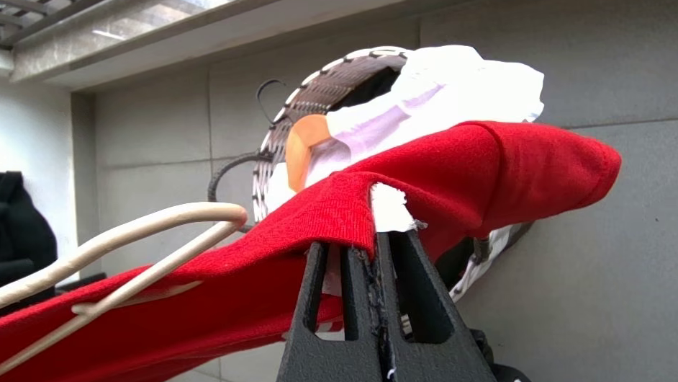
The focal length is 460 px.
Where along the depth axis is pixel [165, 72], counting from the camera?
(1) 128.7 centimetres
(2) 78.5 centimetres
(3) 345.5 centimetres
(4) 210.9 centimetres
1

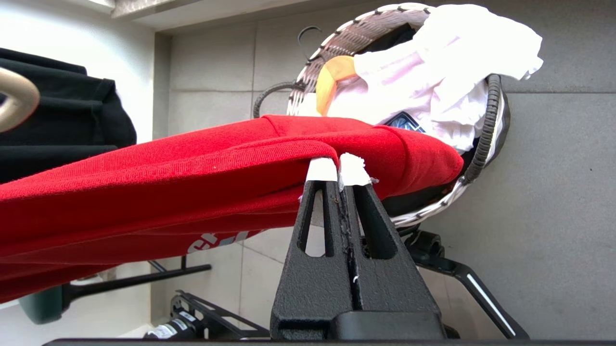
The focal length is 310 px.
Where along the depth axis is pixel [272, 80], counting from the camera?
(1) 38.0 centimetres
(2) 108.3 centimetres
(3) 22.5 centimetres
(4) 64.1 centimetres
2

